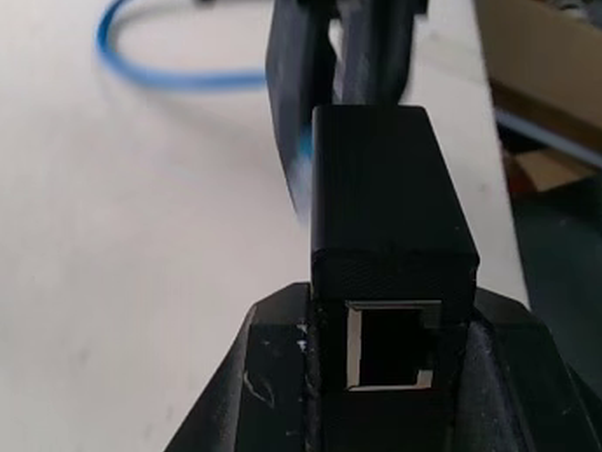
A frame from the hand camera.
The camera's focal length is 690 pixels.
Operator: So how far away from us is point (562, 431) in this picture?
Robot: The depth is 2.5 in.
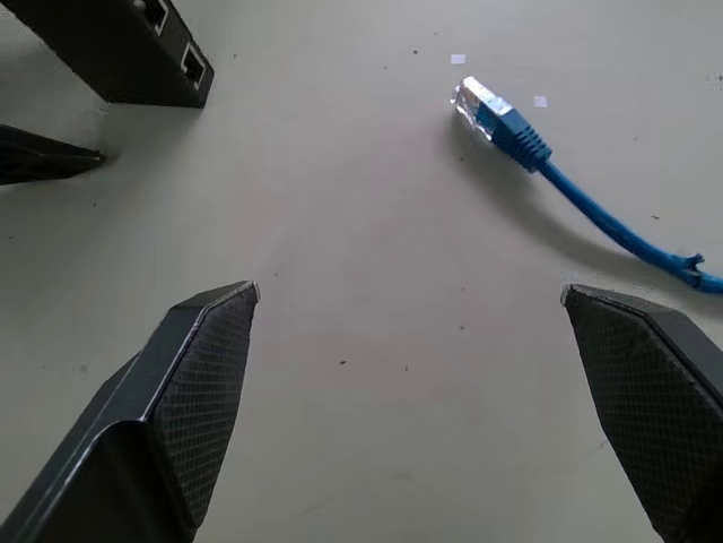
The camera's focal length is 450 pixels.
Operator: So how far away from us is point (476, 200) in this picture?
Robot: The depth is 6.5 in.
